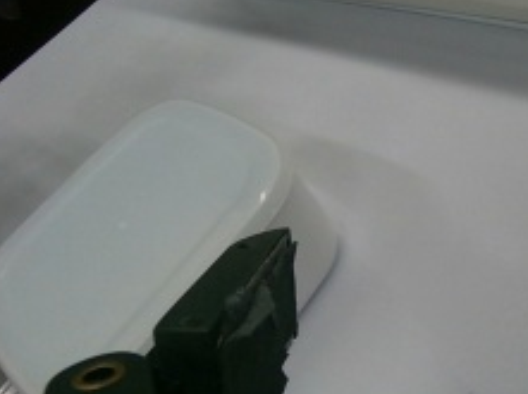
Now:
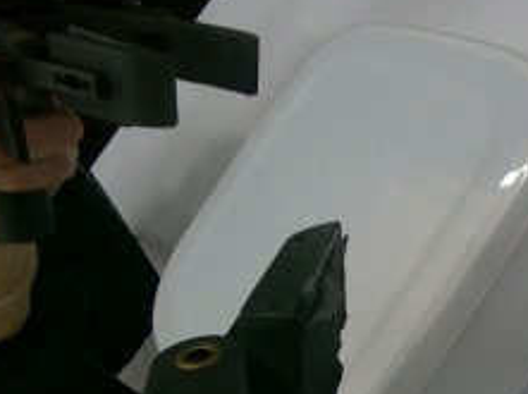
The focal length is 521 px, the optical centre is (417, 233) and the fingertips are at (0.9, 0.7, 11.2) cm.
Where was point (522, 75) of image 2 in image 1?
[263, 139]
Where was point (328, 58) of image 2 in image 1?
[151, 119]
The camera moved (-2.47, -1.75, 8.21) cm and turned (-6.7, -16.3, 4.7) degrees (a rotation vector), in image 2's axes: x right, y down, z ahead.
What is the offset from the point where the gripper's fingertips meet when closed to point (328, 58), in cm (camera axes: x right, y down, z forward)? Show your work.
In image 1: (151, 119)
Lens distortion: small, but there's too little parallax to triangulate reliably
Depth ~ 16.9 cm
Right of the camera = (x - centre x) * depth / focal length = (328 - 417) * 16.9 / 521 = -2.9 cm
Down from the camera = (y - centre y) * depth / focal length = (58 - 233) * 16.9 / 521 = -5.7 cm
From the fingertips = (right, down, depth) - fingertips = (-2.9, -5.7, 16.9) - (0.9, 0.7, 11.2) = (-3.8, -6.4, 5.7) cm
Would the fingertips close on that exact spot? no
